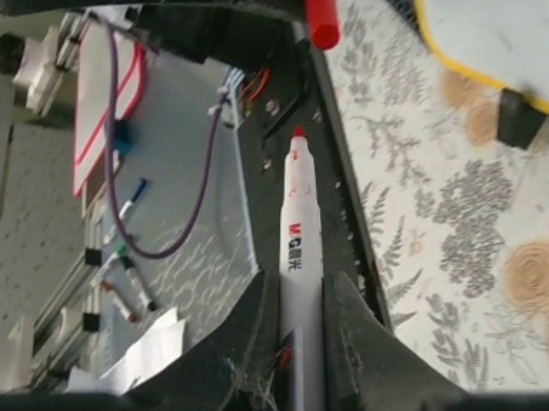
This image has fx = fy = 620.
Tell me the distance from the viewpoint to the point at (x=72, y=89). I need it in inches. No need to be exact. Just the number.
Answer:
62
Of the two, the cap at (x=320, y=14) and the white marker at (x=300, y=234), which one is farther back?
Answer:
cap
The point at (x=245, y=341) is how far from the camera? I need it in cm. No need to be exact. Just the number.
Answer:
10
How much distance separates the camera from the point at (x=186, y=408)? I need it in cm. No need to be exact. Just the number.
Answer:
7
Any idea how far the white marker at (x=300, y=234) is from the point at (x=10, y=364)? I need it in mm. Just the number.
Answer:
1032
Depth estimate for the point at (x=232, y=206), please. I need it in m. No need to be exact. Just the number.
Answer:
0.63
